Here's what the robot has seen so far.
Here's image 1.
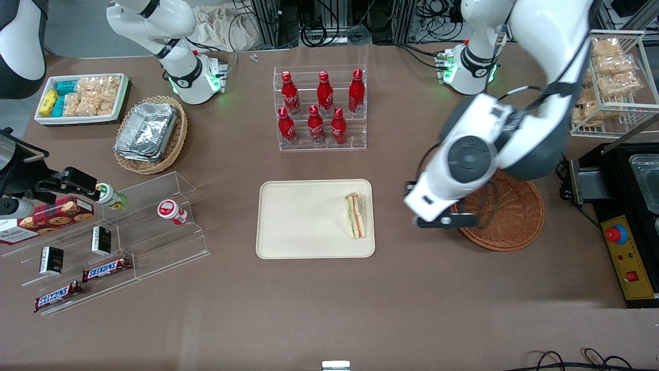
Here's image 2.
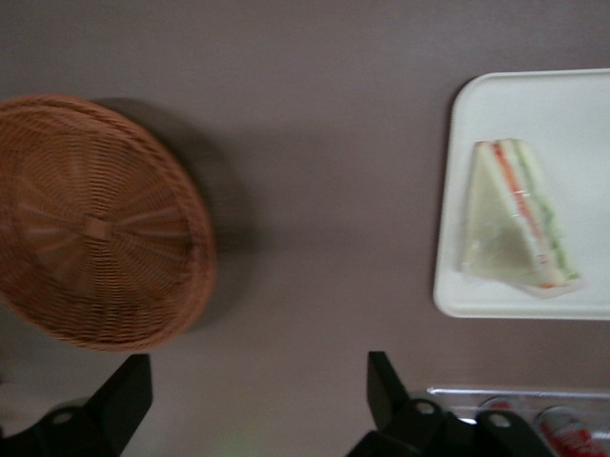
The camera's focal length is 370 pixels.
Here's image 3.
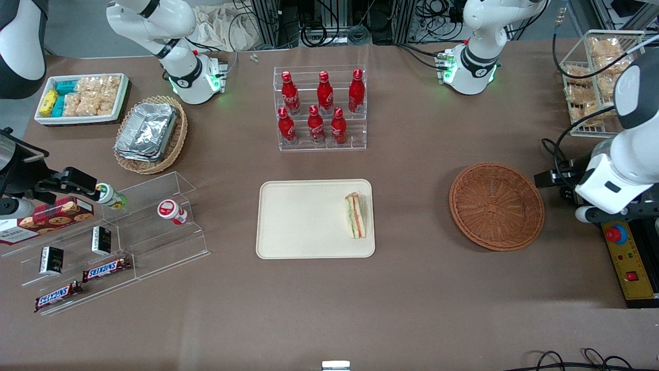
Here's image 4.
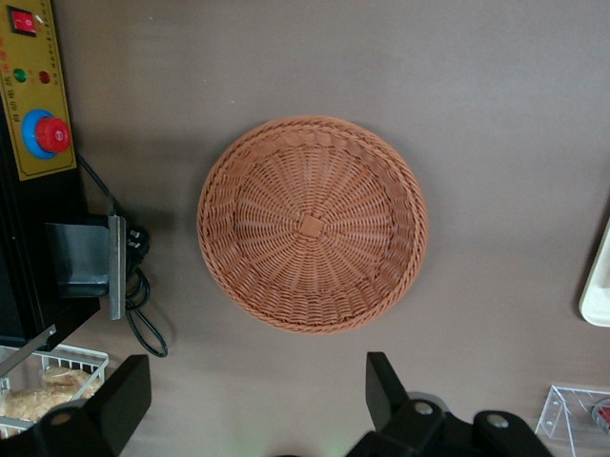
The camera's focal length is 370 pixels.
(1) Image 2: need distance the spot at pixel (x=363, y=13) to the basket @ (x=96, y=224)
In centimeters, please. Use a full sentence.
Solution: The straight-line distance between the spot at pixel (x=363, y=13) and the basket @ (x=96, y=224) is 36.1 cm.
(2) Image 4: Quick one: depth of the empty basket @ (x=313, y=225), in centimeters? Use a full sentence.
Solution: Looking through the camera, the empty basket @ (x=313, y=225) is about 50.4 cm away.
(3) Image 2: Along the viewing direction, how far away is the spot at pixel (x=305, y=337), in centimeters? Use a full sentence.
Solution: In camera coordinates, the spot at pixel (x=305, y=337) has a depth of 47.8 cm.
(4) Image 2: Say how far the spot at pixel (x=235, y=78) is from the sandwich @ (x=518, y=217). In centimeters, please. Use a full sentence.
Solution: A string stretched from the spot at pixel (x=235, y=78) to the sandwich @ (x=518, y=217) would measure 32.7 cm.
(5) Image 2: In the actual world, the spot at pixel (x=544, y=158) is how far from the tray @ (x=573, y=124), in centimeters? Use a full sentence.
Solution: The distance separating the spot at pixel (x=544, y=158) and the tray @ (x=573, y=124) is roughly 3.8 cm.
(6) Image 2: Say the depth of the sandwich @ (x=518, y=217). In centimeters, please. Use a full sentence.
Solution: Measured from the camera, the sandwich @ (x=518, y=217) is 39.2 cm away.
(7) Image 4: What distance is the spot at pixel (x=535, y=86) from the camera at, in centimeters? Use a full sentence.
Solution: Along the camera's viewing axis, the spot at pixel (x=535, y=86) is 43.7 cm out.
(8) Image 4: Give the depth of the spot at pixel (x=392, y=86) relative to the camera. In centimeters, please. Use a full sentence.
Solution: From the look of it, the spot at pixel (x=392, y=86) is 45.1 cm from the camera.
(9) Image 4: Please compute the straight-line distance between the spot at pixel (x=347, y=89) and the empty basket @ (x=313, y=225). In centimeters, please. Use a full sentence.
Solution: distance from the spot at pixel (x=347, y=89) to the empty basket @ (x=313, y=225) is roughly 17.8 cm
